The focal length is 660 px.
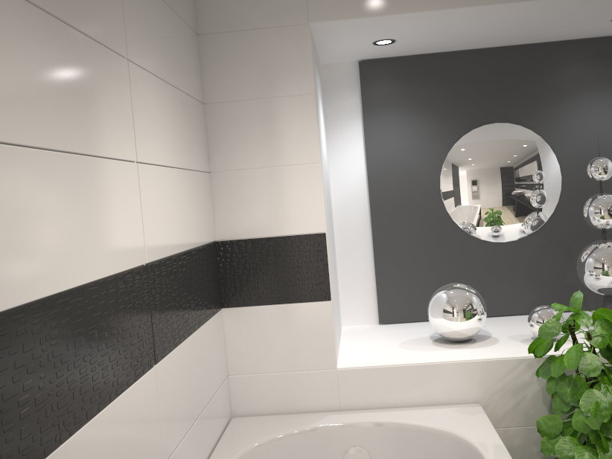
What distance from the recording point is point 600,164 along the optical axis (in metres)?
3.02

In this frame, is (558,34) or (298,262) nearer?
(298,262)

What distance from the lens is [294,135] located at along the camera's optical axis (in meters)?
2.66

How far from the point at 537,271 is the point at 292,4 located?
186 cm

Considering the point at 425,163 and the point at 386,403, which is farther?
the point at 425,163

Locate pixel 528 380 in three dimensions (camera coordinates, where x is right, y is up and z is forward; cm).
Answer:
(89, -60, 264)

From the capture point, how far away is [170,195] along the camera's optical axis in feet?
6.89

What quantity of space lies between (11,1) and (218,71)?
4.95 feet

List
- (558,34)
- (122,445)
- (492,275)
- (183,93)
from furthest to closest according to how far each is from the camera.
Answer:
(492,275) > (558,34) > (183,93) > (122,445)

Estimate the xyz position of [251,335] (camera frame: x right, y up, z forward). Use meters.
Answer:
(-0.22, -0.44, 2.71)

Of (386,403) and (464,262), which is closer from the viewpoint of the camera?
(386,403)

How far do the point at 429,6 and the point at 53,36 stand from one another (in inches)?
65.6

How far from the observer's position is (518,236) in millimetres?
3405

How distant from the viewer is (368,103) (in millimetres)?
3437

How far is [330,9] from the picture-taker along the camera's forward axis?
2.62m

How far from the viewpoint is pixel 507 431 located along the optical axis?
2654 millimetres

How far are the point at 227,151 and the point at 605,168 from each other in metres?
1.72

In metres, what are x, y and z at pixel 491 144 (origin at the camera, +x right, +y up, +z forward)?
(0.95, 0.43, 3.37)

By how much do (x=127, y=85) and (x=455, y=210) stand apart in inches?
82.3

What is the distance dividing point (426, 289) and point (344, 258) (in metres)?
0.46

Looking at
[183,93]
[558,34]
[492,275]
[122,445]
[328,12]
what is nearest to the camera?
[122,445]

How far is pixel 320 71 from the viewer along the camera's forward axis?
335cm

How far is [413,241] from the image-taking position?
3.46 meters
